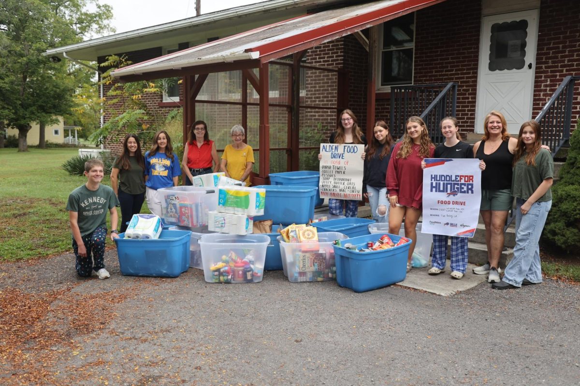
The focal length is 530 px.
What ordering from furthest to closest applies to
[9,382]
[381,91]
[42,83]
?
[42,83] > [381,91] > [9,382]

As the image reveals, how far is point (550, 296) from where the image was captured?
5.07m

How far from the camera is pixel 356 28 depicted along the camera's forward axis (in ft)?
23.4

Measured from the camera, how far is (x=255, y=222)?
6.21 metres

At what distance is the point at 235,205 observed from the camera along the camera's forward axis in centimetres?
572

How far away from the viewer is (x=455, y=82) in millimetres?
9570

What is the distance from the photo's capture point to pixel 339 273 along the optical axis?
534cm

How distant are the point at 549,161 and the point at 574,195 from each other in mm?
1573

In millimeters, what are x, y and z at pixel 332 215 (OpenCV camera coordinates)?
(571, 310, 7109)

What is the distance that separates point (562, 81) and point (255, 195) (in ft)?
17.1

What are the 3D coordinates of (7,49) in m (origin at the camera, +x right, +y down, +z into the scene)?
(-17.32, -8.80, 32.34)

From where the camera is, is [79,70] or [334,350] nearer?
[334,350]

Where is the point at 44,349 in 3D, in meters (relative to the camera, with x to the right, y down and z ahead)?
(-1.79, 1.14, 3.84)

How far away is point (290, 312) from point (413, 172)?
2108 mm

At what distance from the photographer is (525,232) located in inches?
204

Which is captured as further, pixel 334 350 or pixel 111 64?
pixel 111 64

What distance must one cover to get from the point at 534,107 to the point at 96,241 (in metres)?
7.43

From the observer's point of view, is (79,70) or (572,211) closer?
(572,211)

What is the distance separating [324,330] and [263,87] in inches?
145

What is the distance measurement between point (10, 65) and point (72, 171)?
1968 cm

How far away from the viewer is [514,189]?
17.0 ft

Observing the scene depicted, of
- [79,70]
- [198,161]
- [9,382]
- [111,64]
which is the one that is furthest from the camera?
[79,70]

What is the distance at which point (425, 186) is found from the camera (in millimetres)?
5598
